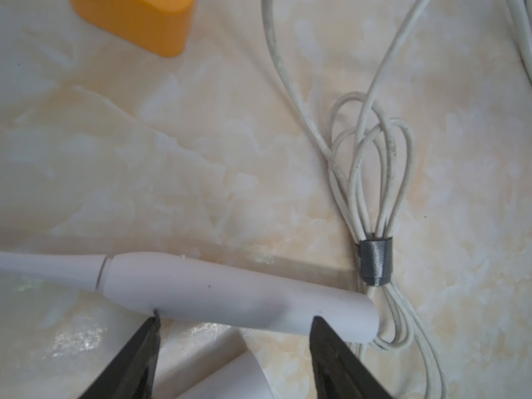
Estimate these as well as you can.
1. What move in the plane perpendicular to the gripper's axis makes the tool tip face the white electric toothbrush head-on in mm? Count right and up as positive.
[-16, 17]
2. I need to know whether the orange plastic power strip is less than 80 millimeters from the hand's fingertips.
Nope
3. What's the camera's distance to the white electric toothbrush in mm?
91
